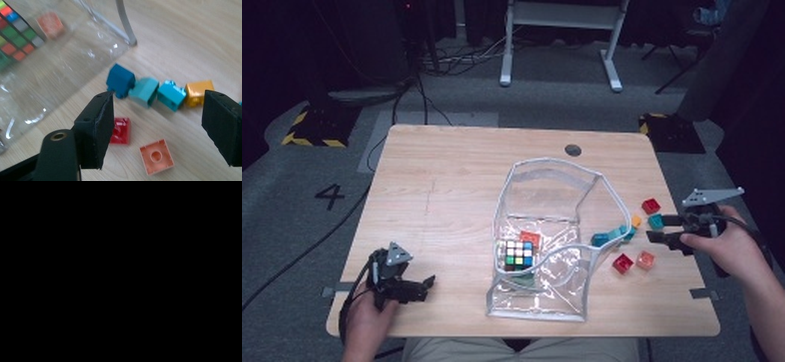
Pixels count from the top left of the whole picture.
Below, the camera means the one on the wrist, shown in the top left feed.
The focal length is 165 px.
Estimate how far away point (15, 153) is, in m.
0.21
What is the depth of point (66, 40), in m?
0.28
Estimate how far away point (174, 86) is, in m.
0.20
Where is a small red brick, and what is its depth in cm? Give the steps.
Pixel: (120, 130)
Opposite edges: (119, 143), (122, 118)
Apparent size = sqrt((122 - 119)**2 + (143 - 118)**2) = 25 px
True size ~ 3.0 cm
Distance = focal length * true size / apparent size = 165 * 3.0 / 25 = 19.8 cm
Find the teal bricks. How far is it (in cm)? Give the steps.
Pixel: (171, 94)
Opposite edges: (159, 86), (181, 102)
Apparent size = sqrt((181 - 159)**2 + (102 - 86)**2) = 27 px
True size ~ 3.3 cm
Distance = focal length * true size / apparent size = 165 * 3.3 / 27 = 20.2 cm
